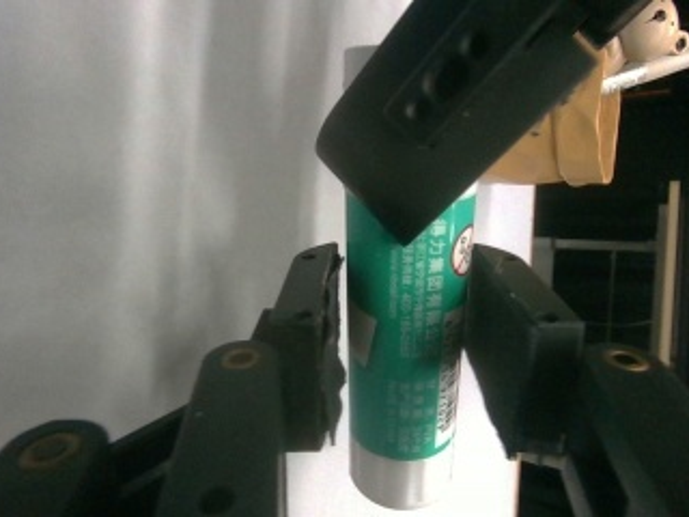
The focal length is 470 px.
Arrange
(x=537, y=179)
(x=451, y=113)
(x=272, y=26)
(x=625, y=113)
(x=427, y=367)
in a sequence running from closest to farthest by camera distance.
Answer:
(x=451, y=113), (x=427, y=367), (x=272, y=26), (x=537, y=179), (x=625, y=113)

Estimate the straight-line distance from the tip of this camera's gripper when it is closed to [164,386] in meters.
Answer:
0.062

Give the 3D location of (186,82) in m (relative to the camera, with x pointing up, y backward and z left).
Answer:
(0.044, -0.118, 0.040)

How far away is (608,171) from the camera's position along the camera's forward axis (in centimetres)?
24.2

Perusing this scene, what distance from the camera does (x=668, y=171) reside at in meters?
1.501

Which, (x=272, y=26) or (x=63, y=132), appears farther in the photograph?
(x=272, y=26)

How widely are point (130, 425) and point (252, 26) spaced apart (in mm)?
112

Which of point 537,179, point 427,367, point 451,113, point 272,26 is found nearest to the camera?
point 451,113

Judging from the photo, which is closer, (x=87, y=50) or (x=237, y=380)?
(x=237, y=380)

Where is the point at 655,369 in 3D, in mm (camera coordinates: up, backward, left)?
(-16, -64, -44)

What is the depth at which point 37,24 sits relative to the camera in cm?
9.1

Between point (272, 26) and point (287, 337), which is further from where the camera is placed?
point (272, 26)

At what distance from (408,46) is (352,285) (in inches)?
1.69

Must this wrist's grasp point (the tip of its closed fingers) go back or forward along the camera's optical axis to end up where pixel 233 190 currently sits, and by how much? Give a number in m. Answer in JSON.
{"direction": "forward", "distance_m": 0.021}

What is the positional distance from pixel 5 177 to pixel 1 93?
0.015m

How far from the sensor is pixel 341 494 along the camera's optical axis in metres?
0.185

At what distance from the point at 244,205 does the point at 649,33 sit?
17.9cm

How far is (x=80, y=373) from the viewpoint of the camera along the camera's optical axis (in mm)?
101

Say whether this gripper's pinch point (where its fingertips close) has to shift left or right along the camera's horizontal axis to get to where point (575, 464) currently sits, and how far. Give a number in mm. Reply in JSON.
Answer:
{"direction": "right", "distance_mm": 22}

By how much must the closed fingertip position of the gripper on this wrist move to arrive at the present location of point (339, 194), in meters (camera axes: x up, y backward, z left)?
(0.030, -0.062, 0.014)

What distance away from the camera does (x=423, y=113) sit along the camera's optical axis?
0.065 metres

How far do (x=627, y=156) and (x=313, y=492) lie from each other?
1.774 meters

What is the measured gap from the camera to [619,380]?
62mm

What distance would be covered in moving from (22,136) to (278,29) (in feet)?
0.272

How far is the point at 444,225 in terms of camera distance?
8.1cm

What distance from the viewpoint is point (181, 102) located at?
0.386 ft

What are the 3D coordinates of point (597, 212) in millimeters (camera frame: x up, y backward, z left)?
(159, -1581, -871)
